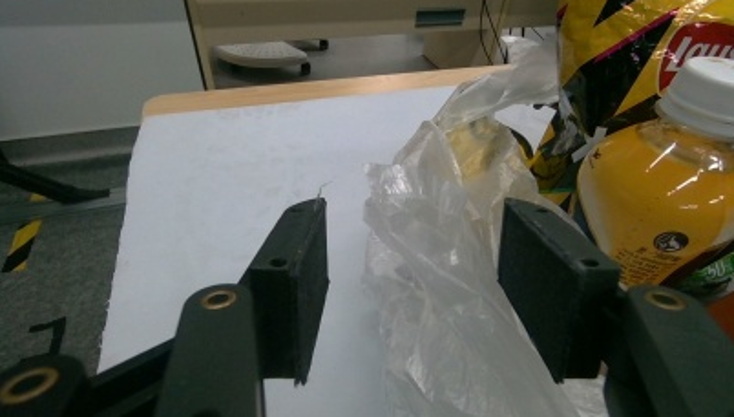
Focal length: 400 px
(1) how far is it the spot at column 532, row 13 to the spot at column 110, row 231
I need it in inches.
Solution: 66.3
(2) The spot at column 442, row 11 to the spot at column 446, row 72, how far? I need it in inches.
Solution: 43.5
(3) Of the two, the spot at column 249, row 48 and the spot at column 442, row 11, which one is farther back?
Solution: spot at column 249, row 48
(4) Give the depth of the spot at column 532, row 13 relative to the camera. I need it in inches.
Solution: 62.1
(5) Give me the depth of the spot at column 110, row 231. I need it in inches.
Solution: 42.9
(6) Give me the depth of the spot at column 619, row 399. I need it in inches.
Solution: 2.6
(7) Please tell me the depth of the spot at column 638, row 88 as seen from the camera. I need it in inches.
Solution: 7.1
(8) Compute the depth of the spot at column 446, row 72 in camera coordinates. I need it in inches.
Solution: 22.4
